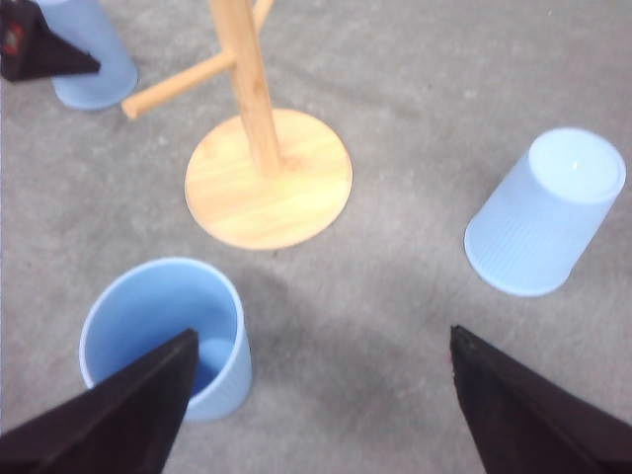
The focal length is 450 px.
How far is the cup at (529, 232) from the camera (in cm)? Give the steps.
True size ≈ 12.7 cm
Opposite edges: (494, 286), (595, 134)
Size in pixels = sqrt((595 - 494)^2 + (286 - 134)^2) = 182 px
Depth = focal length * true size / size in pixels = 450 * 12.7 / 182 = 31.4 cm
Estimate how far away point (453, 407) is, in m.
0.307
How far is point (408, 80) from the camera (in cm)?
46.6
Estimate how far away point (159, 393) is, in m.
0.099
